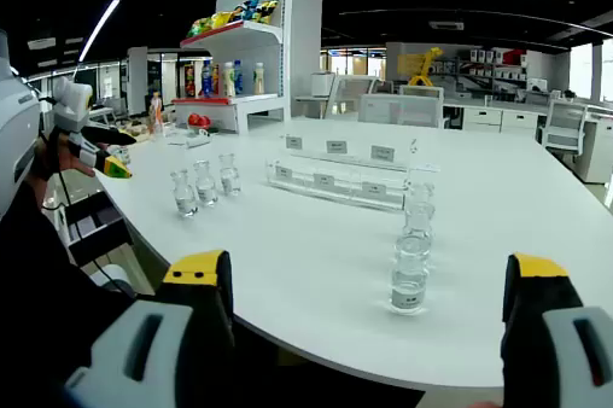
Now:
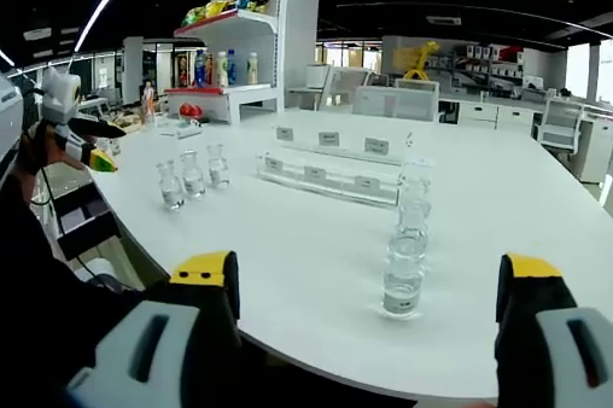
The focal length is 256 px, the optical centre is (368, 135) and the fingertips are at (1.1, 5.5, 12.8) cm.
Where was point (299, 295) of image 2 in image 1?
[310, 294]
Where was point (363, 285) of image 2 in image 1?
[371, 285]
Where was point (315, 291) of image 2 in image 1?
[325, 290]
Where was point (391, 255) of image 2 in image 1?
[398, 254]
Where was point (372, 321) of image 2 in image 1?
[379, 316]
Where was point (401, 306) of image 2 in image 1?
[407, 301]
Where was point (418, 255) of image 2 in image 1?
[422, 252]
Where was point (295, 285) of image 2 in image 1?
[305, 285]
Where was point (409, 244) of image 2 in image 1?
[414, 243]
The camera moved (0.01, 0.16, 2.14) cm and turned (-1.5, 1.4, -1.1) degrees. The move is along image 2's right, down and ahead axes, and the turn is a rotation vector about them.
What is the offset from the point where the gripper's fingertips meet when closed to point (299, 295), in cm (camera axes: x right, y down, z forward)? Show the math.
Match in image 1: (310, 294)
Lens distortion: too large to triangulate
Depth by eye ≈ 25.1 cm
Right of the camera ≈ -8.2 cm
Down from the camera ≈ 18.9 cm
From the fingertips = (right, down, depth) - fingertips = (-8.2, 18.9, 25.1) - (1.1, 5.5, 12.8) = (-9.3, 13.4, 12.3) cm
Between the fingers? no
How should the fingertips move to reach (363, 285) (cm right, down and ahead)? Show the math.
Match in image 1: (371, 285)
Lens distortion: too large to triangulate
Depth by eye ≈ 27.8 cm
Right of the camera ≈ -0.6 cm
Down from the camera ≈ 18.7 cm
From the fingertips = (right, down, depth) - fingertips = (-0.6, 18.7, 27.8) - (1.1, 5.5, 12.8) = (-1.7, 13.2, 15.0) cm
Between the fingers? no
